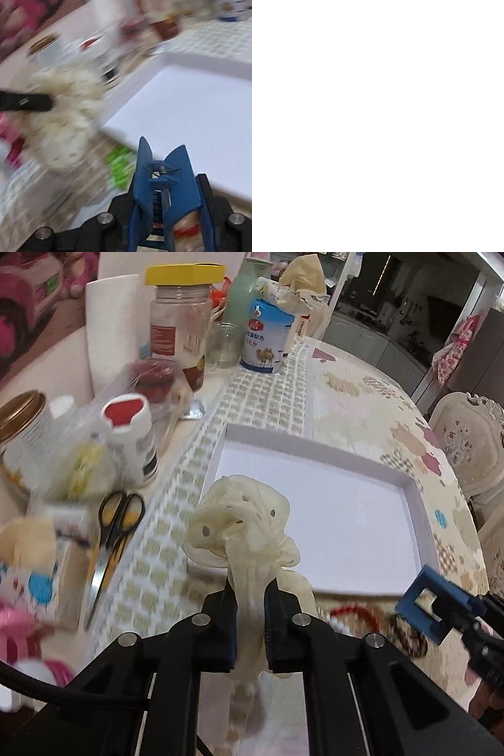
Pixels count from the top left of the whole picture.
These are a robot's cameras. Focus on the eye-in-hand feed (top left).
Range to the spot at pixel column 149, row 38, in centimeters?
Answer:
45.9
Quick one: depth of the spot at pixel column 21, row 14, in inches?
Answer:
15.6
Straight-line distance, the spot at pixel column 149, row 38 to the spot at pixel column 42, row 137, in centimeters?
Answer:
35.9
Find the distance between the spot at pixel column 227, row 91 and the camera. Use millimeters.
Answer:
299
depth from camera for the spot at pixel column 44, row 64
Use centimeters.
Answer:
42.3
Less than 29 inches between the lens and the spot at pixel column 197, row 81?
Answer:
Yes
